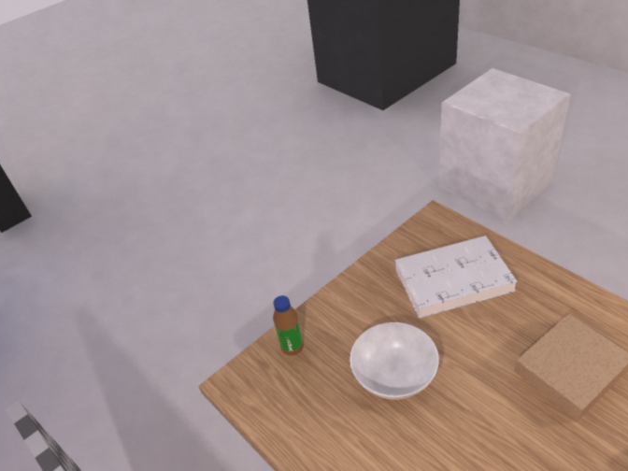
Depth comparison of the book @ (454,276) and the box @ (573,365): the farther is the book.
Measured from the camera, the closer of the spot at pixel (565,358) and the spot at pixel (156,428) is the spot at pixel (565,358).
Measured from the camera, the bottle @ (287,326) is 107.2 cm away.
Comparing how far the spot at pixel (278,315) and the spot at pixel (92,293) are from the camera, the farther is the spot at pixel (92,293).
